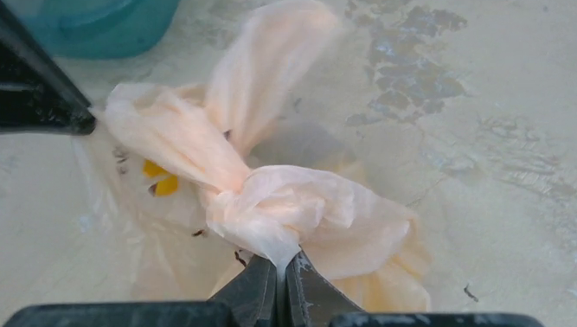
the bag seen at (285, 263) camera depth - 4.4 in
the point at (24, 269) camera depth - 13.7 in
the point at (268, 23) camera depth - 6.9 in
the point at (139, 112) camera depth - 6.7 in
